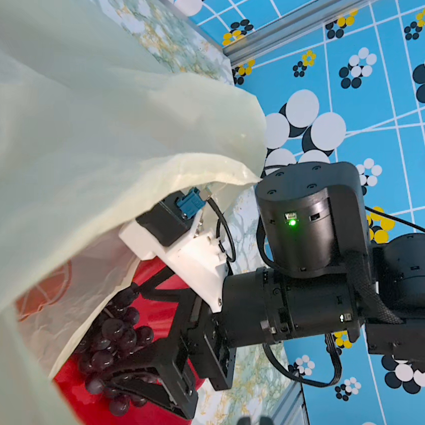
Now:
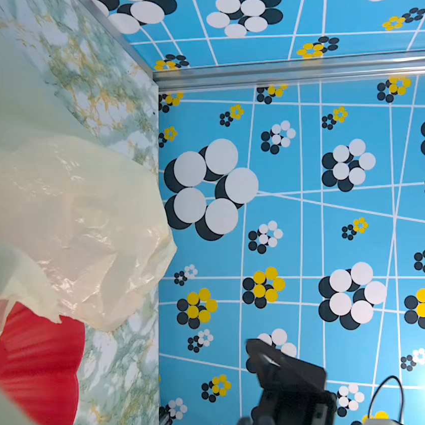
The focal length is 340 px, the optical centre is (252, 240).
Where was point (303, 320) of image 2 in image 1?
hidden
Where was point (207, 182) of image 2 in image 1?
[292, 139]
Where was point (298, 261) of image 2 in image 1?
[404, 194]
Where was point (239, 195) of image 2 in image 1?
[327, 142]
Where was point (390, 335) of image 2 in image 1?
out of view
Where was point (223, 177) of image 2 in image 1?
[307, 129]
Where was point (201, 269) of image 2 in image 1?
hidden
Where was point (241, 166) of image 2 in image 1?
[323, 112]
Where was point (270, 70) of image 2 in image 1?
[335, 0]
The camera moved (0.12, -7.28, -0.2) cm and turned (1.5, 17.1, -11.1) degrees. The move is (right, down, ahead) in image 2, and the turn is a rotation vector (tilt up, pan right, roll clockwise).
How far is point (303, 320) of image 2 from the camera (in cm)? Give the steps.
Match in image 1: hidden, so can't triangulate
Estimated depth ≈ 75.7 cm
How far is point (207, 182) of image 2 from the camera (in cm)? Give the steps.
Match in image 1: (292, 139)
Lens distortion: small, but non-square pixels can throw off triangulation
Estimated depth ≈ 78.2 cm
